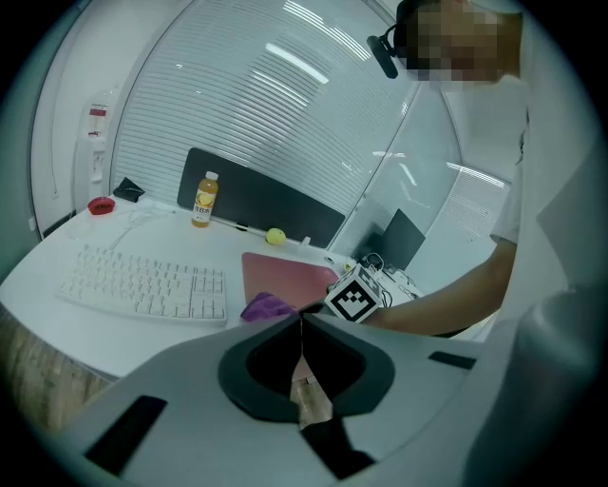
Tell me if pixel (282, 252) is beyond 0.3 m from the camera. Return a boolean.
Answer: true
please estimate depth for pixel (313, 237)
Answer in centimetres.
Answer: About 79.0 cm.
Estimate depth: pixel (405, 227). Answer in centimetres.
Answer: Close to 86.7 cm.
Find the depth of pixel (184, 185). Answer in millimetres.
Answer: I'd say 436 mm.
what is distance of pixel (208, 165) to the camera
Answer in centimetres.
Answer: The camera is 43.6 cm from pixel (208, 165).
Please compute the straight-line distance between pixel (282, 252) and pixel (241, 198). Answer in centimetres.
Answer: approx 28.5 cm
